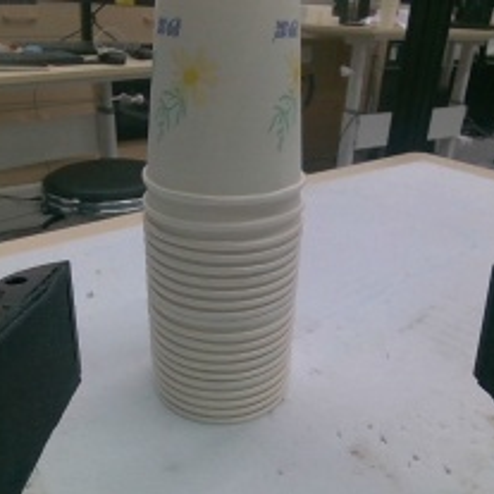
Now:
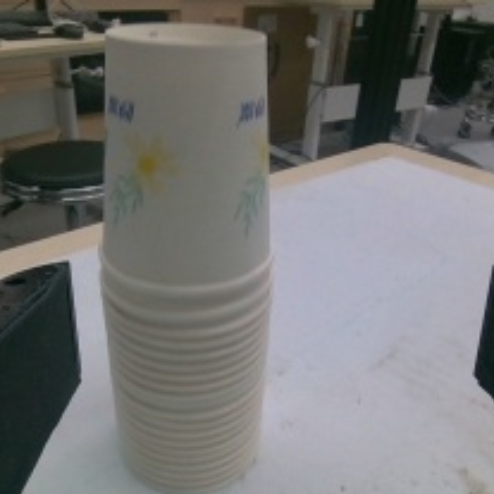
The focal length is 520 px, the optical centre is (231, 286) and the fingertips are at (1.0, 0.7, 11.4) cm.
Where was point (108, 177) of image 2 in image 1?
[153, 95]
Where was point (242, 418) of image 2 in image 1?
[274, 345]
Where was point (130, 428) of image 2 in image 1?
[163, 353]
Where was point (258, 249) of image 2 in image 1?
[291, 168]
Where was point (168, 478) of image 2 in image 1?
[198, 406]
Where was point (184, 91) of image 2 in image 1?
[227, 3]
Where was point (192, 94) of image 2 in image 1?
[234, 6]
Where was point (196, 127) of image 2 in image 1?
[236, 38]
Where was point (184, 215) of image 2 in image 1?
[223, 124]
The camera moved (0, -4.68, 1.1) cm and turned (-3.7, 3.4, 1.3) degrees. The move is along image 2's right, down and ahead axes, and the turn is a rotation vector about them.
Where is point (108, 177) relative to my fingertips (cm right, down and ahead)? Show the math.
In image 1: (153, 95)
Lens distortion: small
Corrected for the turn = (153, 95) rotated by (3.7, -3.4, -1.3) degrees = (114, 56)
Shift in y = 56 - 177 = -121 px
Pixels from centre = 56 - 286 = -230 px
Depth = (focal length × move down - pixels from centre × move ahead) / shift = (520 × (-4.68) - (-230) × 1.1) / (-121) = (-2433.6 - (-253)) / (-121) = -2180.6 / (-121) = 18.0 cm
Right of the camera = (x - centre x) × depth / focal length = (108 - 231) × 18.0 / 520 = -4.3 cm
Down from the camera = (y - centre y) × depth / focal length = (177 - 286) × 18.0 / 520 = -3.8 cm
From the fingertips = (right, down, depth) - fingertips = (-4.3, -3.8, 18.0) - (1.0, 0.7, 11.4) = (-5.3, -4.5, 6.6) cm
Between the fingers? no
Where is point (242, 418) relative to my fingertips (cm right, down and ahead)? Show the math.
In image 1: (274, 345)
Lens distortion: small
Corrected for the turn = (274, 345) rotated by (3.7, -3.4, -1.3) degrees = (244, 310)
Shift in y = 310 - 418 = -108 px
Pixels from centre = 310 - 286 = 24 px
Depth = (focal length × move down - pixels from centre × move ahead) / shift = (520 × (-4.68) - 24 × 1.1) / (-108) = (-2433.6 - 26.4) / (-108) = -2460 / (-108) = 22.8 cm
Right of the camera = (x - centre x) × depth / focal length = (242 - 231) × 22.8 / 520 = 0.5 cm
Down from the camera = (y - centre y) × depth / focal length = (418 - 286) × 22.8 / 520 = 5.8 cm
From the fingertips = (right, down, depth) - fingertips = (0.5, 5.8, 22.8) - (1.0, 0.7, 11.4) = (-0.5, 5.1, 11.4) cm
Between the fingers? no
